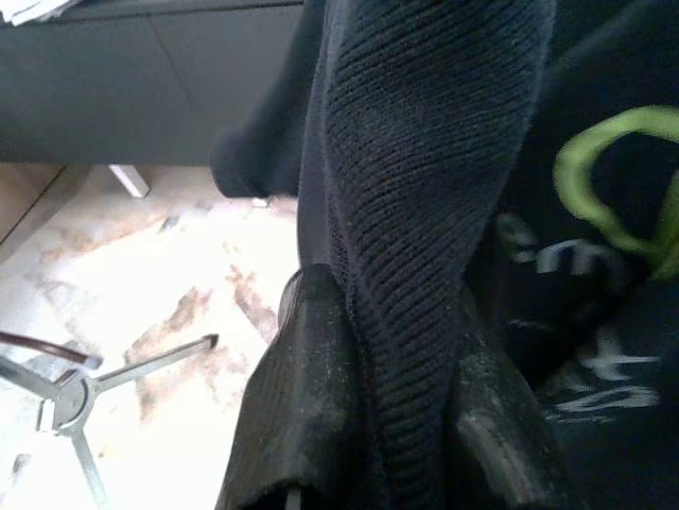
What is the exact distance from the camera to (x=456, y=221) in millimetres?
62

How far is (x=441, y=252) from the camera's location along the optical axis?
2.40 inches

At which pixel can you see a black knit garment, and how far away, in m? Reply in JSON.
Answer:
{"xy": [424, 213], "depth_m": 0.061}

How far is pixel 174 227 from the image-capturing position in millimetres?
1091

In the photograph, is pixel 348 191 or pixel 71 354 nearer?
pixel 348 191

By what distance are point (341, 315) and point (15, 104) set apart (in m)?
1.089

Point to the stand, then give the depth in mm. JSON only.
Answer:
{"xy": [73, 393], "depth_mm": 532}

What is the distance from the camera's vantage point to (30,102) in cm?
85.5

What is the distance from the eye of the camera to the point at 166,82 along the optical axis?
0.733 meters

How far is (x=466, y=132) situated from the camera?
60 millimetres

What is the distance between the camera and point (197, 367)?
2.797ft

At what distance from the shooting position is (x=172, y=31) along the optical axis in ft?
2.109

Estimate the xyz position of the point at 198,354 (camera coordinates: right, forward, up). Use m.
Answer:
(-0.294, 0.869, -0.205)

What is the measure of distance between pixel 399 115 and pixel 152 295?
1023mm

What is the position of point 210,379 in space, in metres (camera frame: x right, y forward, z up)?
(-0.259, 0.833, -0.246)

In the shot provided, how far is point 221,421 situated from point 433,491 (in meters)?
0.808

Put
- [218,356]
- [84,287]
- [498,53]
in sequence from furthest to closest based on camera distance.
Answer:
1. [84,287]
2. [218,356]
3. [498,53]

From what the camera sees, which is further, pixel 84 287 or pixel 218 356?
pixel 84 287
